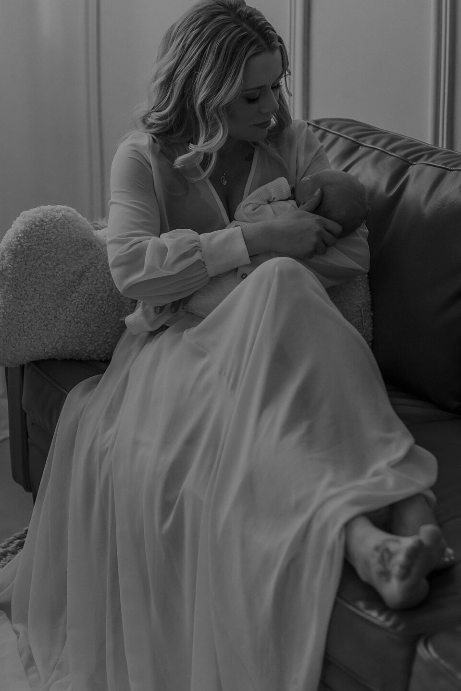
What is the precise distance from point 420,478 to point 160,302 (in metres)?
0.65

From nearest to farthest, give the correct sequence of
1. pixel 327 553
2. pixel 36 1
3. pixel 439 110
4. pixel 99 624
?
pixel 327 553
pixel 99 624
pixel 439 110
pixel 36 1

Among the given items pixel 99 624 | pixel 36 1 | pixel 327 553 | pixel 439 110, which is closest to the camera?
pixel 327 553

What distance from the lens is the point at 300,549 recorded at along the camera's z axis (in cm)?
158

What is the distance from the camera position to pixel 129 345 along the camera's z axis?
7.01 ft

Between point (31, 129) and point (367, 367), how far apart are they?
6.20ft

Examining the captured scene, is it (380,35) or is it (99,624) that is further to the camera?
(380,35)

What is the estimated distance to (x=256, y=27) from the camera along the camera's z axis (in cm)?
211

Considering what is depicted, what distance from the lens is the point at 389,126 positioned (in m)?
2.59

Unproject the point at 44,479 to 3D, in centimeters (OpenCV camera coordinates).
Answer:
(-33, 24, 212)

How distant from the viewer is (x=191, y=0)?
3.07 metres

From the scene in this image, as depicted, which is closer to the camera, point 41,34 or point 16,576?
point 16,576

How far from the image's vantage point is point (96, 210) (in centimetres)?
351

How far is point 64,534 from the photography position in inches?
81.7

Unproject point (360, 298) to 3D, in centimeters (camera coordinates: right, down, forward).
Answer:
(24, -9, 216)

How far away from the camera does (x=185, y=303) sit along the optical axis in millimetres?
2093

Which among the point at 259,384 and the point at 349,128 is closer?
the point at 259,384

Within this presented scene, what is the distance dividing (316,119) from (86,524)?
1073 millimetres

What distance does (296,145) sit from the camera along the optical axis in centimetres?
227

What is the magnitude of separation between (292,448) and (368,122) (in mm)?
1219

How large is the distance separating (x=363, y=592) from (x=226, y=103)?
37.4 inches

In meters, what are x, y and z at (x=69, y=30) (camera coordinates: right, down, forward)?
(-0.48, -0.94, 3.40)

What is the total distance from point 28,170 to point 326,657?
2136 millimetres
